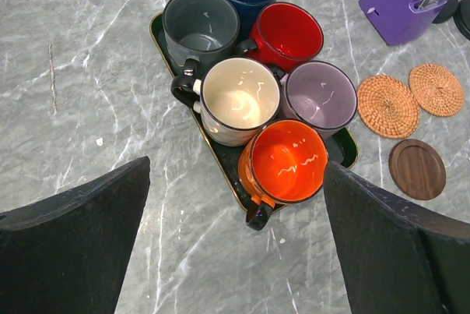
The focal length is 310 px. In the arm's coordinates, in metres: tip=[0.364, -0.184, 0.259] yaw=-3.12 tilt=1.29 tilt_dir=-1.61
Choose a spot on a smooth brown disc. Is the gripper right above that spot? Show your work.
Smooth brown disc: at (417, 169)
Where the gripper would land: (203, 222)
Offset right in the image: about 0.301 m
Offset up in the image: about 0.082 m
Image right, in the arm's axes = (cos(yaw), sin(yaw)) = (cos(-3.12), sin(-3.12)) = (-1.000, -0.022)
Image up, in the arm's axes = (-sin(yaw), cos(yaw)) = (0.022, -1.000)
Move = offset right * image right + offset up * image up = 0.301 * (-1.000, -0.022) + 0.082 * (0.022, -1.000) = (-0.299, -0.089) m
New position = tip + move = (0.364, -0.184) + (-0.299, -0.089) = (0.065, -0.273) m
Distance to move = sqrt((-0.299)^2 + (-0.089)^2) = 0.312 m
Lined up (within 0.02 m)? 0.312 >= 0.02, so no
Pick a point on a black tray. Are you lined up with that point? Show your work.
Black tray: at (341, 144)
Where the gripper would land: (203, 222)
Offset right in the image: about 0.184 m
Offset up in the image: about 0.110 m
Image right, in the arm's axes = (cos(yaw), sin(yaw)) = (cos(-3.12), sin(-3.12)) = (-1.000, -0.022)
Image up, in the arm's axes = (-sin(yaw), cos(yaw)) = (0.022, -1.000)
Move = offset right * image right + offset up * image up = 0.184 * (-1.000, -0.022) + 0.110 * (0.022, -1.000) = (-0.182, -0.114) m
New position = tip + move = (0.364, -0.184) + (-0.182, -0.114) = (0.182, -0.298) m
Distance to move = sqrt((-0.182)^2 + (-0.114)^2) = 0.215 m
Lined up (within 0.02 m)? 0.215 >= 0.02, so no
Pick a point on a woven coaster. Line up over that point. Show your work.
Woven coaster: at (387, 108)
Where the gripper would land: (203, 222)
Offset right in the image: about 0.268 m
Offset up in the image: about 0.175 m
Image right, in the arm's axes = (cos(yaw), sin(yaw)) = (cos(-3.12), sin(-3.12)) = (-1.000, -0.022)
Image up, in the arm's axes = (-sin(yaw), cos(yaw)) = (0.022, -1.000)
Move = offset right * image right + offset up * image up = 0.268 * (-1.000, -0.022) + 0.175 * (0.022, -1.000) = (-0.264, -0.181) m
New position = tip + move = (0.364, -0.184) + (-0.264, -0.181) = (0.100, -0.365) m
Distance to move = sqrt((-0.264)^2 + (-0.181)^2) = 0.320 m
Lined up already (within 0.02 m)? 0.320 >= 0.02, so no
